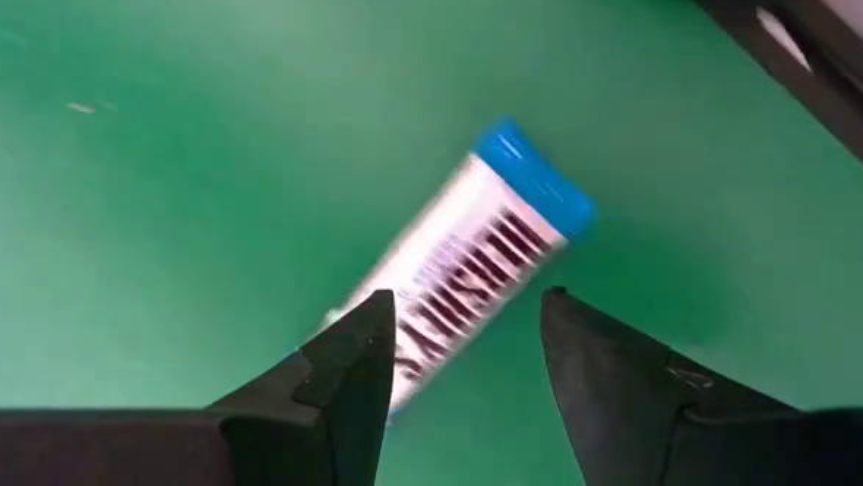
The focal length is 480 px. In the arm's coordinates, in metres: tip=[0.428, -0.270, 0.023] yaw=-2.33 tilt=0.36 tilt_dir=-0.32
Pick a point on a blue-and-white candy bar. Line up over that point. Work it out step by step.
Blue-and-white candy bar: pixel (470, 256)
Spot straight below the gripper: (473, 302)
Gap right in the picture ~ 0.000 m
Gap up in the picture ~ 0.012 m
Picture right, in the arm's axes = (cos(yaw), sin(yaw)) = (cos(-2.33), sin(-2.33)) = (-0.688, -0.725)
Picture up, in the arm's axes = (-sin(yaw), cos(yaw)) = (0.725, -0.688)
Move = gap right * picture right + gap up * picture up = 0.000 * (-0.688, -0.725) + 0.012 * (0.725, -0.688) = (0.009, -0.008) m
Target = tip + move = (0.428, -0.270) + (0.009, -0.008) = (0.437, -0.278) m
Length of the move = sqrt(0.009**2 + (-0.008)**2) = 0.012 m
Already lined up (within 0.02 m)? 0.012 < 0.02, so yes
